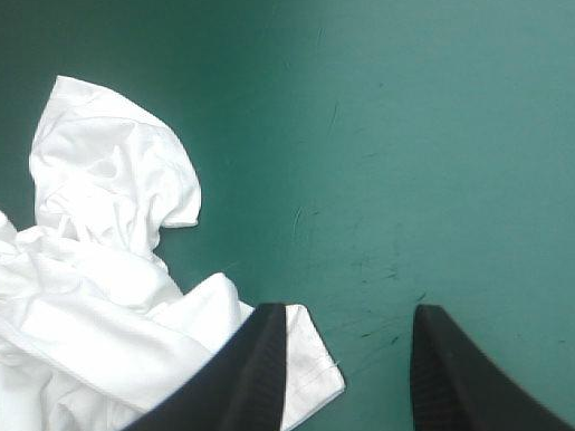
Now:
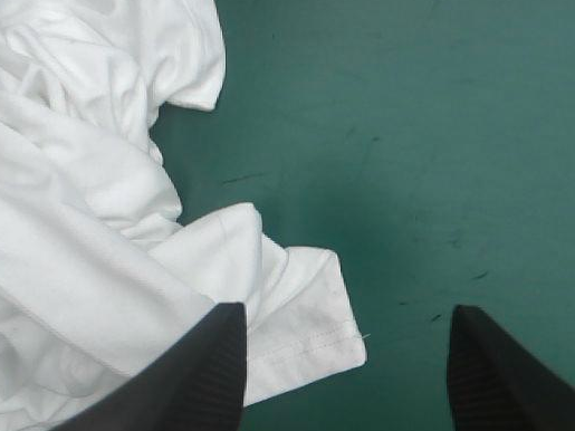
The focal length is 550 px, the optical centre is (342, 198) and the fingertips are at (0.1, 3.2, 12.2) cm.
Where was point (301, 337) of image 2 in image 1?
[291, 380]
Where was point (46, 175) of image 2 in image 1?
[78, 282]
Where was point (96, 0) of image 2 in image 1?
[104, 170]
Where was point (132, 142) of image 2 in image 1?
[139, 255]
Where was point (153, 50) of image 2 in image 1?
[145, 191]
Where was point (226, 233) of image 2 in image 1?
[206, 298]
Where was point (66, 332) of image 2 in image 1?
[104, 386]
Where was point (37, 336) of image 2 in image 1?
[89, 403]
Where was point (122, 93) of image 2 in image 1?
[126, 223]
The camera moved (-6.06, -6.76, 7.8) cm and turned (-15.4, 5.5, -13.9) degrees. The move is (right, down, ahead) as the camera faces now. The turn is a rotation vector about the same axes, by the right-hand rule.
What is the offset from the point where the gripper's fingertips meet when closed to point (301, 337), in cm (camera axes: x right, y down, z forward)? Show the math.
Same point in image 1: (291, 380)
Lens distortion: small
Without the rotation = (291, 380) rotated by (15.4, -5.5, 13.9) degrees = (217, 206)
Disparity in y = 206 - 337 = -131 px
Pixels from centre = 206 - 198 = 8 px
Depth = (focal length × move down - pixels from centre × move ahead) / disparity = (550 × (-6.76) - 8 × 7.8) / (-131) = (-3718 - 62.4) / (-131) = -3780.4 / (-131) = 28.9 cm
Right of the camera = (x - centre x) × depth / focal length = (301 - 342) × 28.9 / 550 = -2.2 cm
Down from the camera = (y - centre y) × depth / focal length = (337 - 198) × 28.9 / 550 = 7.3 cm
Offset = (right, down, depth) - fingertips = (-2.2, 7.3, 28.9) - (0.1, 3.2, 12.2) = (-2.3, 4.1, 16.7) cm
Between the fingers? no
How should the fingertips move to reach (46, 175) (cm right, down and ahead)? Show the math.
Same point in image 1: (78, 282)
Lens distortion: small
Without the rotation = (78, 282) rotated by (15.4, -5.5, 13.9) degrees = (11, 58)
Disparity in y = 58 - 175 = -117 px
Pixels from centre = 58 - 198 = -140 px
Depth = (focal length × move down - pixels from centre × move ahead) / disparity = (550 × (-6.76) - (-140) × 7.8) / (-117) = (-3718 - (-1092)) / (-117) = -2626 / (-117) = 22.4 cm
Right of the camera = (x - centre x) × depth / focal length = (46 - 342) × 22.4 / 550 = -12.1 cm
Down from the camera = (y - centre y) × depth / focal length = (175 - 198) × 22.4 / 550 = -0.9 cm
Offset = (right, down, depth) - fingertips = (-12.1, -0.9, 22.4) - (0.1, 3.2, 12.2) = (-12.2, -4.1, 10.2) cm
Between the fingers? no
